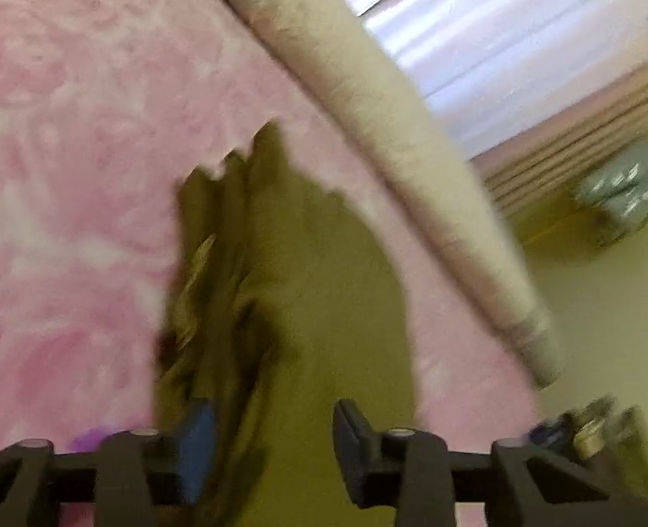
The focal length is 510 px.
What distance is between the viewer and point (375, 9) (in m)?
1.766

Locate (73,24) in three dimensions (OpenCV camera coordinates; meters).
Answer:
(-0.165, -0.166, 0.289)

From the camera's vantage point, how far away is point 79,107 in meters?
0.254

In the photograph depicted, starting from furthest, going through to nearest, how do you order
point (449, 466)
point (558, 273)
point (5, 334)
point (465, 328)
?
1. point (558, 273)
2. point (465, 328)
3. point (5, 334)
4. point (449, 466)

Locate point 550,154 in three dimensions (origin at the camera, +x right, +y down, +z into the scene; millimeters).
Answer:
(1033, -501, 2121)

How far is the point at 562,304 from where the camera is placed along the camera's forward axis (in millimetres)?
2241

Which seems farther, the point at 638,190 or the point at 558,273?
the point at 558,273

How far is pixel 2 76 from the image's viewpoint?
0.207m

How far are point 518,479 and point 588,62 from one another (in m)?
2.329

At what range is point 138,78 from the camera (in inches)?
13.07

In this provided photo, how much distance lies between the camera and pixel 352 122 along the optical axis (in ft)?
2.515

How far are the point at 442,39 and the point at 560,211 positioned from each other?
1.036m

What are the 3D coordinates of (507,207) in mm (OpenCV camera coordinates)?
(876, -269, 2311)

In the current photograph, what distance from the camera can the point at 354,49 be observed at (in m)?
0.753

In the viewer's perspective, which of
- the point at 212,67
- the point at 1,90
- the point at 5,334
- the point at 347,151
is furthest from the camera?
the point at 347,151

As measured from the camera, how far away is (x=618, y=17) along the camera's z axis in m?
1.751

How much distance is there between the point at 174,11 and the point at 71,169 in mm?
327

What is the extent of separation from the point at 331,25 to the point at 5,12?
57.1 centimetres

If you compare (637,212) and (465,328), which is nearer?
(465,328)

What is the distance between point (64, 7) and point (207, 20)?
28.0 centimetres

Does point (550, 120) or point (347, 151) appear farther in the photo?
point (550, 120)

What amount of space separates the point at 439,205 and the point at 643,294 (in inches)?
66.44

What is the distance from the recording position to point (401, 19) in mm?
1795
